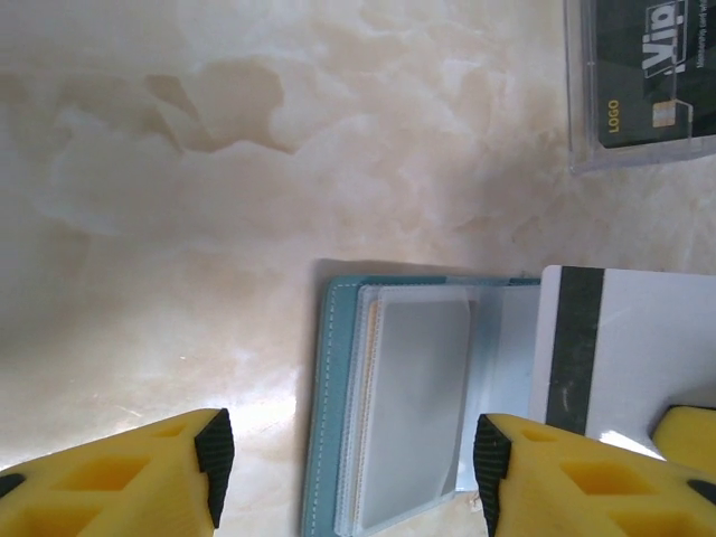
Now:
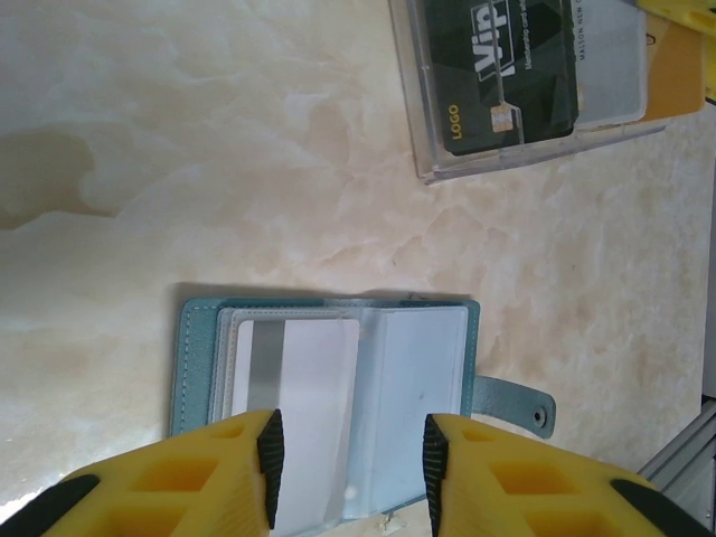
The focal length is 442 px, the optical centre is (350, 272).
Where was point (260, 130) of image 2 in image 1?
[420, 89]
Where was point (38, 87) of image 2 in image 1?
[248, 19]
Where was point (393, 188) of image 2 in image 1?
[521, 165]
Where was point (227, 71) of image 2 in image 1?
[400, 27]
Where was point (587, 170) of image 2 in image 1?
[686, 174]
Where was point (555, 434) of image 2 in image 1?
hidden
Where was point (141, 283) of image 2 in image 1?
[306, 223]
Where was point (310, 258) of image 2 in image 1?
[446, 223]
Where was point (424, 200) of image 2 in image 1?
[546, 181]
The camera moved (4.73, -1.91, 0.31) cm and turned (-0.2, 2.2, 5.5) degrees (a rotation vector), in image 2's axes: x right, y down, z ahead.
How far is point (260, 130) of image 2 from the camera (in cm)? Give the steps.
Same point in image 1: (420, 89)
Lens distortion: small
Corrected for the turn = (420, 89) rotated by (0.2, -2.2, -5.5) degrees = (385, 83)
Shift in x = 385 - 260 = 125 px
Pixels from centre = 385 - 350 = 35 px
Depth = (focal length * move right - pixels from centre * move ahead) / shift = (442 * 4.73 - 35 * 0.31) / 125 = (2090.66 - 10.85) / 125 = 2079.81 / 125 = 16.6 cm
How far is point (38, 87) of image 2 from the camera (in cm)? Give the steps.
Same point in image 1: (248, 19)
Lens distortion: small
Corrected for the turn = (248, 19) rotated by (0.2, -2.2, -5.5) degrees = (205, 26)
Shift in x = 205 - 38 = 167 px
Pixels from centre = 205 - 350 = -145 px
Depth = (focal length * move right - pixels from centre * move ahead) / shift = (442 * 4.73 - (-145) * 0.31) / 167 = (2090.66 - (-44.95)) / 167 = 2135.61 / 167 = 12.8 cm
